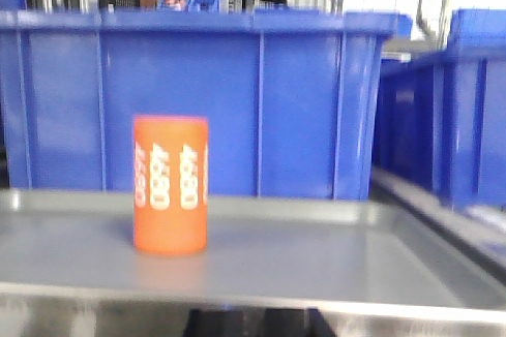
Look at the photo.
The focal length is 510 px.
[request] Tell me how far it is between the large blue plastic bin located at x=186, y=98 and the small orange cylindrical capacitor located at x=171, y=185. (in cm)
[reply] 16.1 cm
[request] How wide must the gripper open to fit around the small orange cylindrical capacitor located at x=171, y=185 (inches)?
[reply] 1.8 in
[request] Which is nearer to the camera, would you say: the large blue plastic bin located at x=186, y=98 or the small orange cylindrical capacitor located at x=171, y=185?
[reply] The small orange cylindrical capacitor
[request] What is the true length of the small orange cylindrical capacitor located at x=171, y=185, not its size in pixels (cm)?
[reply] 8.3 cm
